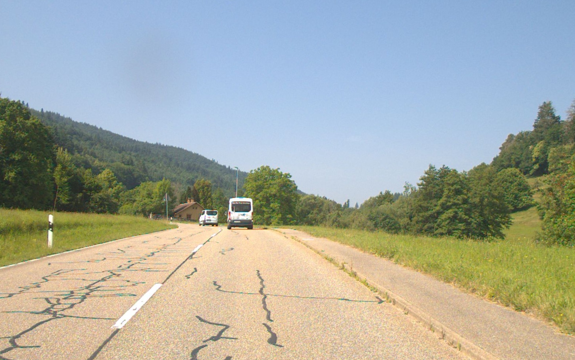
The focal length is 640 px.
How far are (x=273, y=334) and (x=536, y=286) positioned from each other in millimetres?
4273

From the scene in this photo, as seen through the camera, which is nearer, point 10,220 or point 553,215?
point 10,220

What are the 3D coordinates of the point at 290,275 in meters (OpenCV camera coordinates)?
(0.06, 1.85, 12.92)

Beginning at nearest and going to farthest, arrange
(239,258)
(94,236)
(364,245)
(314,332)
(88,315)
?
(314,332) → (88,315) → (239,258) → (364,245) → (94,236)

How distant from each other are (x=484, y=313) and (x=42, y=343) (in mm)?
5385

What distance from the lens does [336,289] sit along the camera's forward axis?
11.0 m

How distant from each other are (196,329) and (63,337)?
1.48 m

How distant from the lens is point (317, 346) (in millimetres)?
6784

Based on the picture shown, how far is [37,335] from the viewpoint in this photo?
688 centimetres

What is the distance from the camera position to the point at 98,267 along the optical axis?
14.3 meters

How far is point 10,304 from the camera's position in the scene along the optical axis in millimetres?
8947

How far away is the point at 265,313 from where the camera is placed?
8569 millimetres

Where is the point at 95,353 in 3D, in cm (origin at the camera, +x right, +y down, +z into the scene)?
(-189, 162, 617)

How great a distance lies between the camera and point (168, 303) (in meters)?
9.14

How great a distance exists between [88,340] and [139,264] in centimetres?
863

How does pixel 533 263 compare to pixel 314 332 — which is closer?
pixel 314 332

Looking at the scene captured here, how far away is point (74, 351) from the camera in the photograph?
6232 millimetres

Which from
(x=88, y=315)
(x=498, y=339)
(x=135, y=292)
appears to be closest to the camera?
(x=498, y=339)

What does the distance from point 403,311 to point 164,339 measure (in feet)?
11.7

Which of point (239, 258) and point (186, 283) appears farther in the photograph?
point (239, 258)

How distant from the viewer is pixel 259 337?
23.4 feet

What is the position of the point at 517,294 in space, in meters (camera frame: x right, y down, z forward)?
(3.25, 1.54, 9.13)

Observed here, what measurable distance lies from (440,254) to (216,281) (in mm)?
5815
